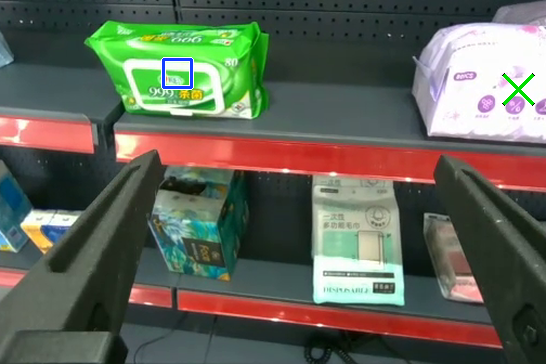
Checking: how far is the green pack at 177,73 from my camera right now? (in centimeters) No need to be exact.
Approx. 40cm.
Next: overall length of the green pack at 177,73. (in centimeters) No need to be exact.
Approx. 18cm.
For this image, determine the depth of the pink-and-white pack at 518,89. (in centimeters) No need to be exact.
Approx. 37cm.
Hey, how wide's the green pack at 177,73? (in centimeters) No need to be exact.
Approx. 11cm.
